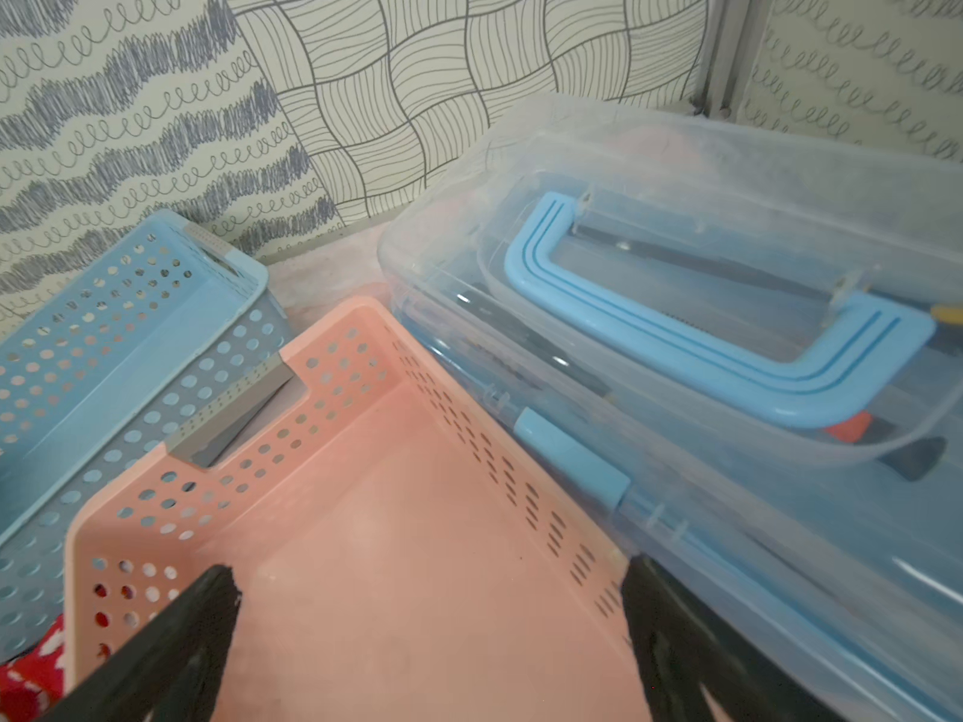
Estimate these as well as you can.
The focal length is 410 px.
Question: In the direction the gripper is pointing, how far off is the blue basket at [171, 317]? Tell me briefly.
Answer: Estimated 33.7 cm.

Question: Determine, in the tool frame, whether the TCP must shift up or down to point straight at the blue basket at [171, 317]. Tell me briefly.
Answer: Go down.

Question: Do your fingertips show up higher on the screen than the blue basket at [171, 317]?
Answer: No.

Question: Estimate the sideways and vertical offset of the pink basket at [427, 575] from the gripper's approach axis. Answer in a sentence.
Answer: It's 0.1 cm to the right and 12.0 cm down in the gripper's frame.

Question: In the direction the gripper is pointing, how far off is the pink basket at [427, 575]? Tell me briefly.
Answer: Estimated 9.1 cm.

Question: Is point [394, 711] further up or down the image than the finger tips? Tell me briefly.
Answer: In the image, point [394, 711] appears further down.

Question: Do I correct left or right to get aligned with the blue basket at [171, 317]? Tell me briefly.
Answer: That's left.

